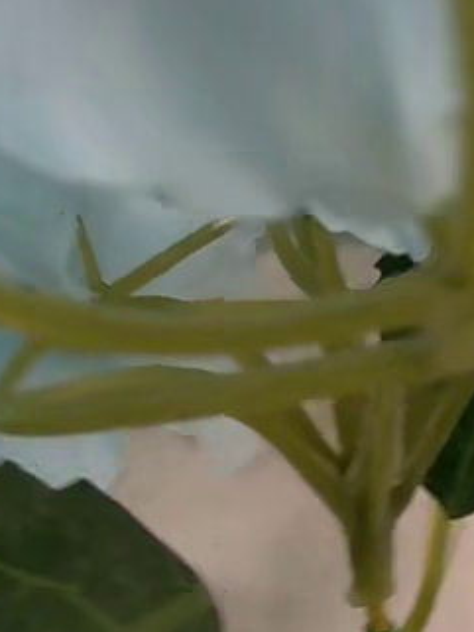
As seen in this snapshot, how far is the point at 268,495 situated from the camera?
0.123 m

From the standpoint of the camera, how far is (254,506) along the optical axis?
12.3cm

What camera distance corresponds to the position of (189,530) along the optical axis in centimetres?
12.5

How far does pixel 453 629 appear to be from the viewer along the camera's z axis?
0.409 ft

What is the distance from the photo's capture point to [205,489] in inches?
4.84
